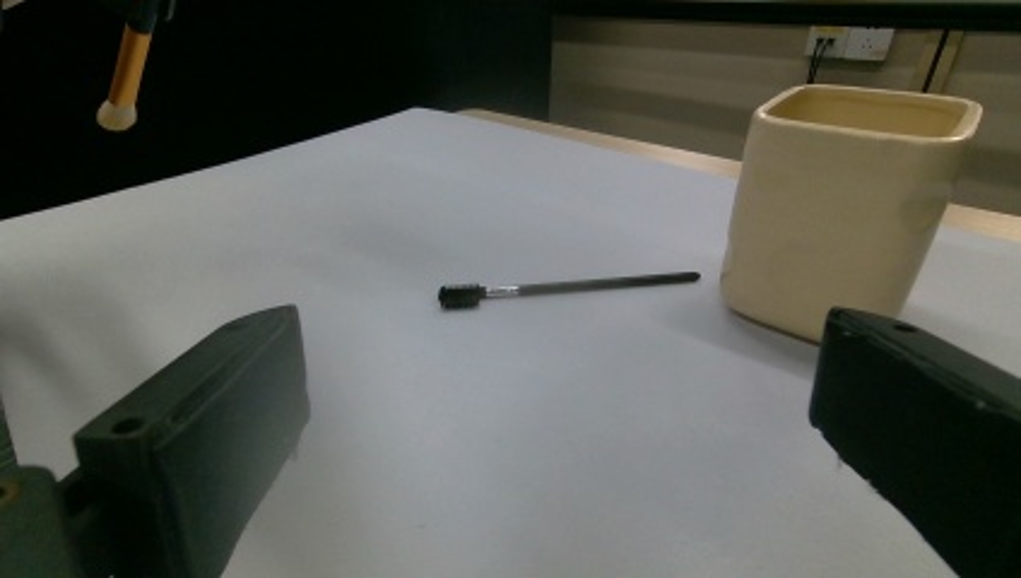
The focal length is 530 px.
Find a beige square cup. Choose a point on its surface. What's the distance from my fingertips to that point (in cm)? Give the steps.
Where the fingertips would meet: at (551, 318), depth ≈ 11.2 cm
Beige square cup: at (851, 203), depth ≈ 22.2 cm
Forward = object depth - fingertip depth = 22.2 - 11.2 = 11.0 cm
Right of the fingertips ≈ 13.7 cm
Down from the fingertips ≈ -4.2 cm
Total distance = √(forward² + right² + down²) = √(11.0² + 13.7² + (-4.2)²) = 18.1 cm
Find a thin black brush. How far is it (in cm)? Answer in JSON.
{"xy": [567, 287], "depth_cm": 32.3}
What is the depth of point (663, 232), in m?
0.384
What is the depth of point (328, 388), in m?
0.263
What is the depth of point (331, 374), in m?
0.272
